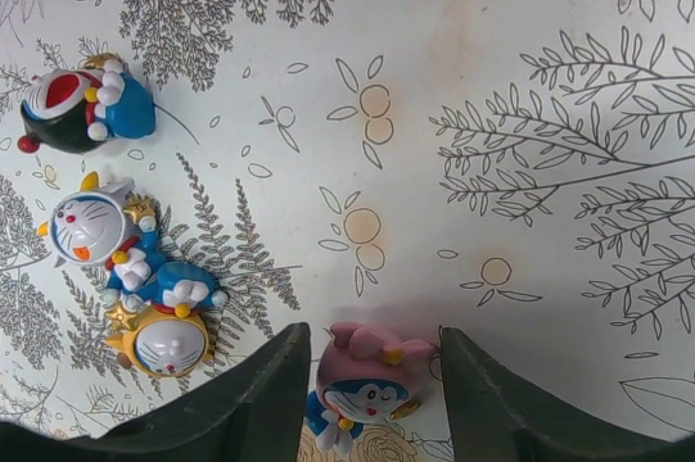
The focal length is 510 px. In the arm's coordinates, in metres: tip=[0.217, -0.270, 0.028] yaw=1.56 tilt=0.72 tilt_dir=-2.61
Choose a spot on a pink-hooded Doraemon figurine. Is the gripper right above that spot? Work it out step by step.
Pink-hooded Doraemon figurine: at (373, 372)
Spot straight below the gripper: (374, 338)
Offset right in the picture ≈ 0.007 m
Offset up in the picture ≈ -0.004 m
Picture right, in the arm's axes = (cos(yaw), sin(yaw)) = (cos(1.56), sin(1.56)) = (0.011, 1.000)
Picture up, in the arm's axes = (-sin(yaw), cos(yaw)) = (-1.000, 0.011)
Move = offset right * picture right + offset up * picture up = 0.007 * (0.011, 1.000) + (-0.004) * (-1.000, 0.011) = (0.004, 0.007) m
Goal = tip + move = (0.217, -0.270) + (0.004, 0.007) = (0.221, -0.263) m
Length of the move = sqrt(0.004^2 + 0.007^2) = 0.008 m
Lined up (within 0.02 m)? 0.008 < 0.02, so yes
